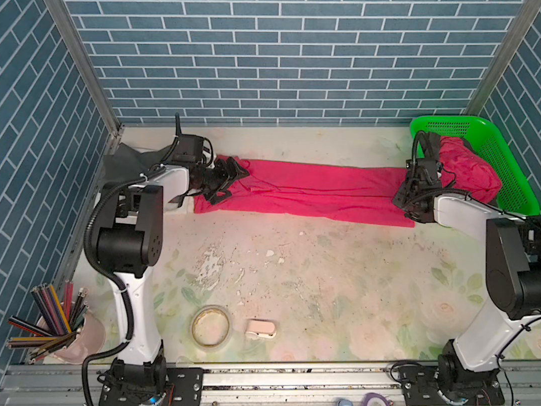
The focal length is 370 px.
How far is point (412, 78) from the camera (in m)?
1.13
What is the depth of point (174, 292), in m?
0.88
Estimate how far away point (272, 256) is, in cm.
94.1
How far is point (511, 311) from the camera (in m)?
0.49
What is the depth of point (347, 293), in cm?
88.5
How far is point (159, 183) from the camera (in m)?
0.66
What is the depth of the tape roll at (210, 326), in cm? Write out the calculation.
Edges: (197, 312), (224, 339)
Physical size ≈ 8.5 cm
Apparent size = sqrt((224 - 197)^2 + (339 - 312)^2) = 38 px
Depth = focal length * physical size / apparent size = 370 * 8.5 / 38 = 82.8 cm
